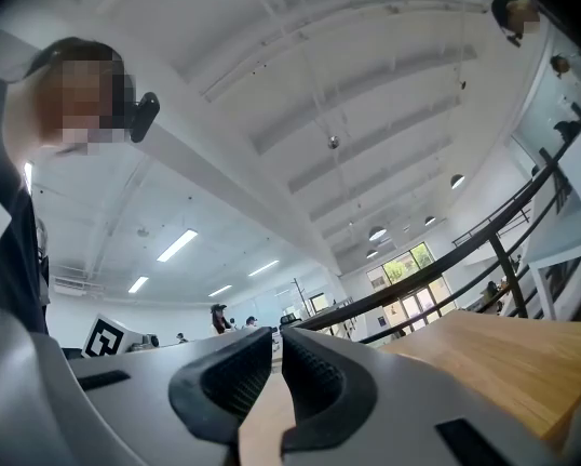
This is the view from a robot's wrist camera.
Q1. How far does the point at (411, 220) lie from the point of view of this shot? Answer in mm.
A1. About 6524 mm.

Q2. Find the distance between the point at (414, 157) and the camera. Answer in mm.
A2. About 4414 mm.

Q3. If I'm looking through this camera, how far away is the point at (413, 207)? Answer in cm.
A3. It's 646.9 cm away.

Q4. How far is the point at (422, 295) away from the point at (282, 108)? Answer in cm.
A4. 897.2 cm

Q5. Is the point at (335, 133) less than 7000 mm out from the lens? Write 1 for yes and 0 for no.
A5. 1

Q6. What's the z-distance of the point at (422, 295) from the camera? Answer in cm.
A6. Roughly 633.8 cm.

